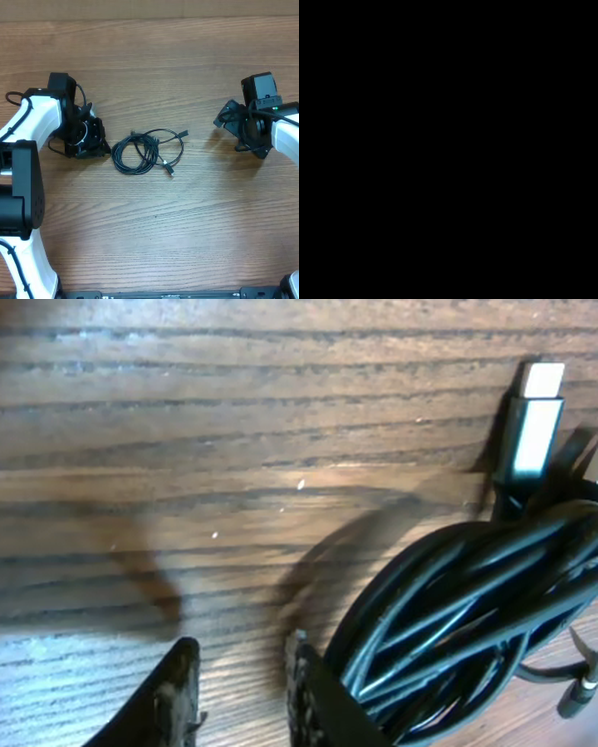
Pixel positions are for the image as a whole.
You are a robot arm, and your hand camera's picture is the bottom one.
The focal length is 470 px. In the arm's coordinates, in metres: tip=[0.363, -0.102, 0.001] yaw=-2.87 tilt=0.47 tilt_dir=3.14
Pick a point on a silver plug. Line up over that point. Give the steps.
Silver plug: at (536, 414)
Spot straight below the gripper: (222, 622)
Error right in the image ≈ 0.078 m
Error up in the image ≈ 0.037 m
Image right, in the arm's axes = (cos(yaw), sin(yaw)) = (cos(-2.87), sin(-2.87)) = (-0.963, -0.268)
Image up, in the arm's axes = (-sin(yaw), cos(yaw)) = (0.268, -0.963)
Move = error right × image right + error up × image up = 0.078 × (-0.963, -0.268) + 0.037 × (0.268, -0.963) = (-0.065, -0.057) m
Target = tip + move = (0.363, -0.102) + (-0.065, -0.057) = (0.298, -0.159) m
Length of the move = √((-0.065)² + (-0.057)²) = 0.086 m
Lined up before moving (within 0.02 m)? 0.086 ≥ 0.02, so no
